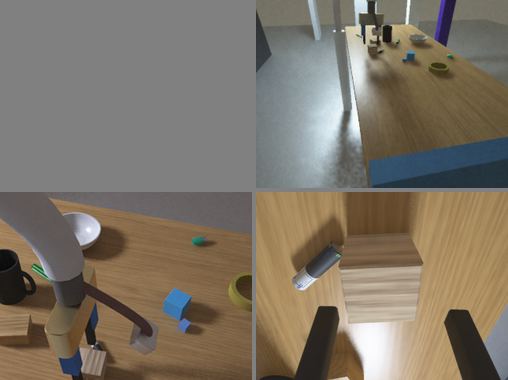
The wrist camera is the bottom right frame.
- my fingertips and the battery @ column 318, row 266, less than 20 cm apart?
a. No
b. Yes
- b.
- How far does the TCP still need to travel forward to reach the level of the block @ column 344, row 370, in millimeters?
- 17 mm
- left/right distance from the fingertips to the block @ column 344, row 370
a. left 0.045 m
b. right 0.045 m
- a.
